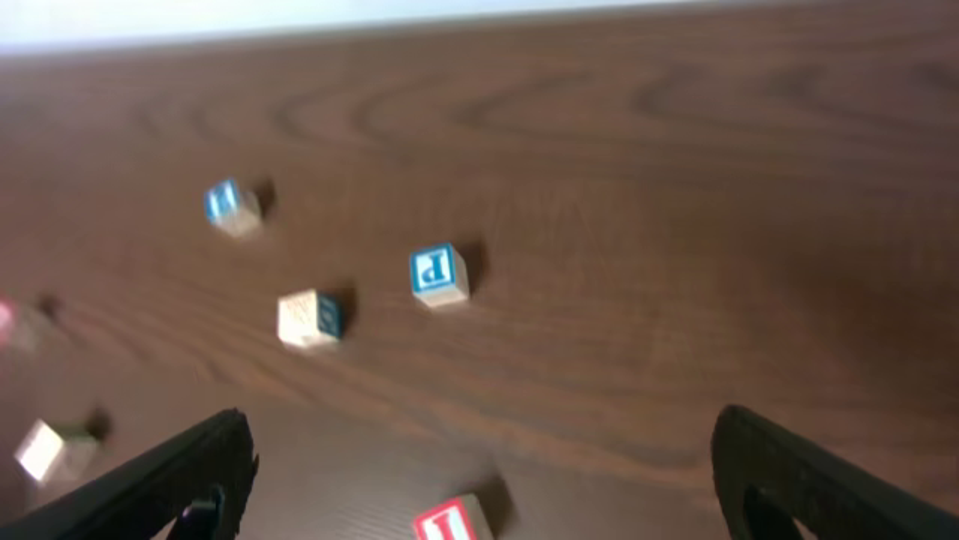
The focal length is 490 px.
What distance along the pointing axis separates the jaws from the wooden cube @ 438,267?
21.4 cm
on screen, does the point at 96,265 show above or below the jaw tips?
Above
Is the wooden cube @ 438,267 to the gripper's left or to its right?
Left
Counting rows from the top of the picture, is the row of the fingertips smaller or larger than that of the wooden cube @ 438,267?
Larger
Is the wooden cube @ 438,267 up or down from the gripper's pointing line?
Down
